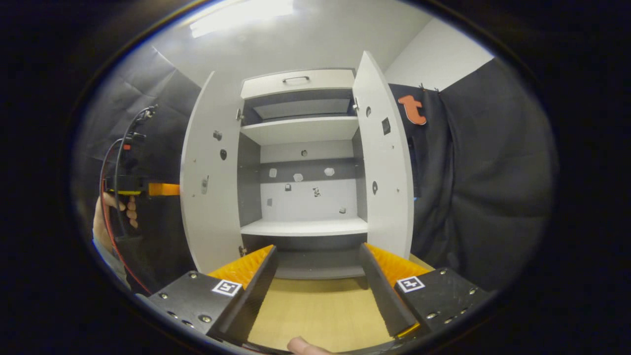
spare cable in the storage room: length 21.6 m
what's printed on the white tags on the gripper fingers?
black-and-white square marker patterns
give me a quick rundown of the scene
A white cabinet stands with both doors swung open, showing mostly empty shelves with small dark marks on the inside. Dark cloth hangs on both sides, and a hand is visible at the left. Two gripper fingers with orange parts reach in from the bottom.
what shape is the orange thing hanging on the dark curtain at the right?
It's shaped like a lowercase letter t.
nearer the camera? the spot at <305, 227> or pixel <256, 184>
the spot at <305, 227>
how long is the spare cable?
21.6 m
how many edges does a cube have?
A cube has 12 edges.
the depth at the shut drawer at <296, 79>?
53.2 cm
